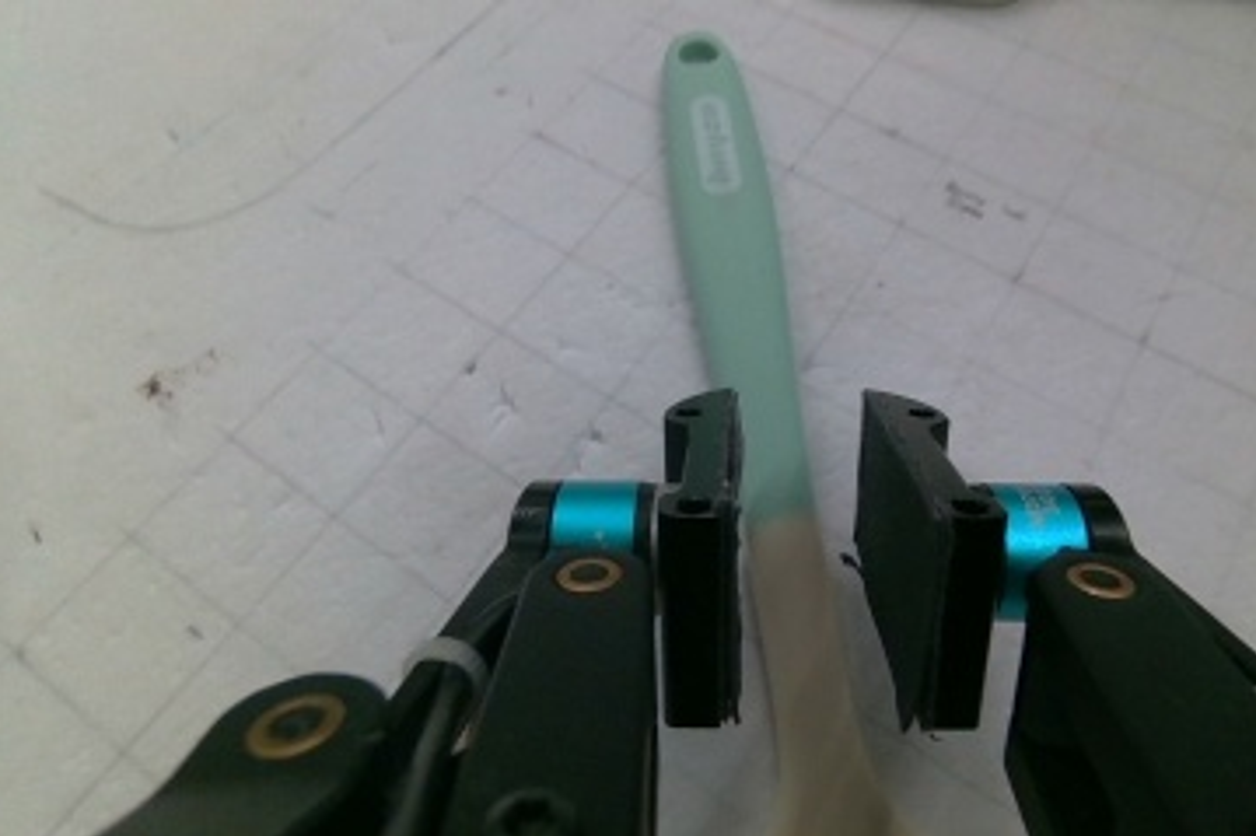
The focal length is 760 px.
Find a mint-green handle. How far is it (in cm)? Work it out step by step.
Position in the image: (715, 159)
Endpoints: (691, 283), (781, 268)
Span in pixels = sqrt((781 - 691)**2 + (283 - 268)**2) = 91 px
True span ~ 1.6 cm
Depth = focal length * true span / span in pixels = 760 * 1.6 / 91 = 13.4 cm
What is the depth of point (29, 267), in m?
0.136
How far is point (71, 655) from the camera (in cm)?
10.7
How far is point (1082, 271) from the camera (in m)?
0.136
